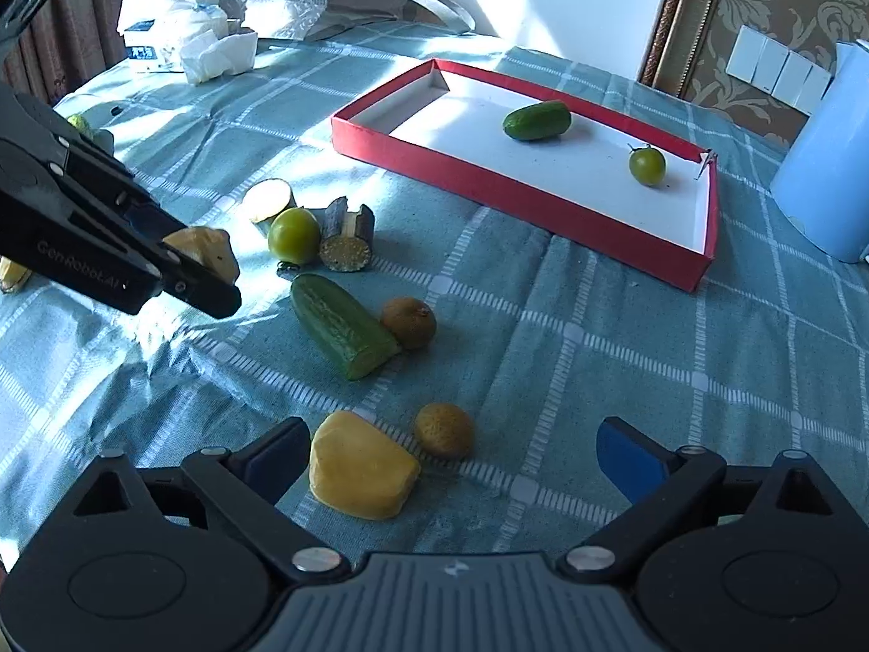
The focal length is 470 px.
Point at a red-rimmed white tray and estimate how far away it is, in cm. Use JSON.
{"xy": [432, 123], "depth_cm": 41.8}
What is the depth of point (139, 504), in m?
0.06
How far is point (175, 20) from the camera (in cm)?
43.3
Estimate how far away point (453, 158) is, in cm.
32.4
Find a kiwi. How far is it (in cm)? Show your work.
Position in the image: (408, 318)
Edges: (390, 299), (429, 342)
Apparent size = sqrt((429 - 390)^2 + (342 - 299)^2) = 58 px
True size: about 3.1 cm
Distance from the camera = focal length * true size / apparent size = 470 * 3.1 / 58 = 25.1 cm
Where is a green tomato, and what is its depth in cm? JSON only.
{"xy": [294, 237], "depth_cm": 27.3}
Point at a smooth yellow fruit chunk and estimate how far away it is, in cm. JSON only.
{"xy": [363, 473], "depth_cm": 19.1}
